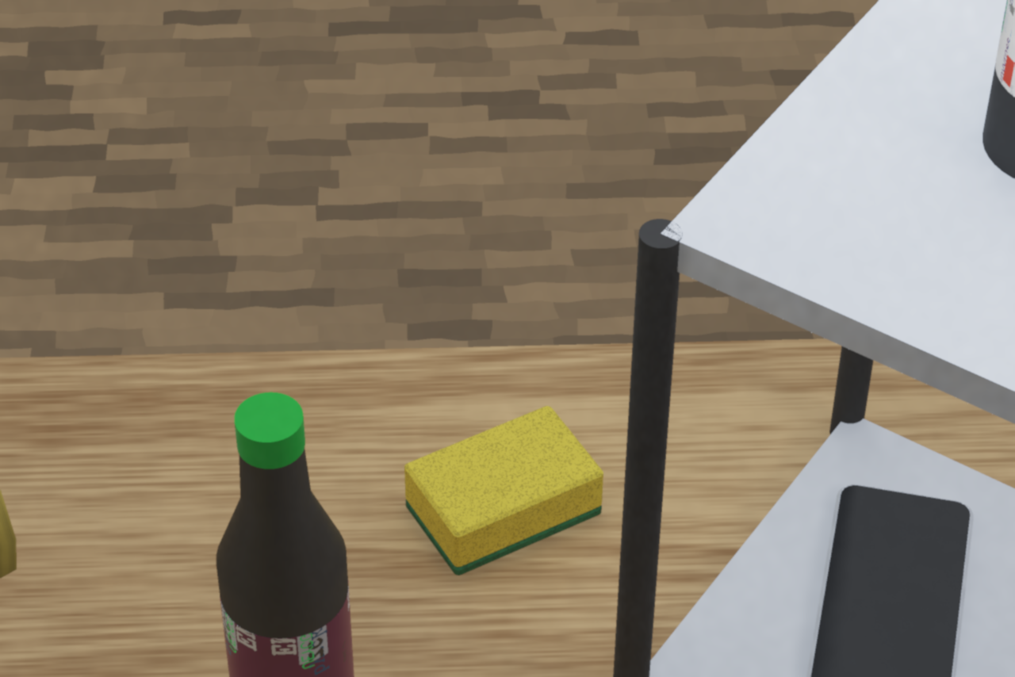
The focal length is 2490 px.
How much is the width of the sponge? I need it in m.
approximately 0.07 m
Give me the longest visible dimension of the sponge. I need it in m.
approximately 0.10 m
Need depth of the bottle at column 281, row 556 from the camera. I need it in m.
approximately 1.11 m
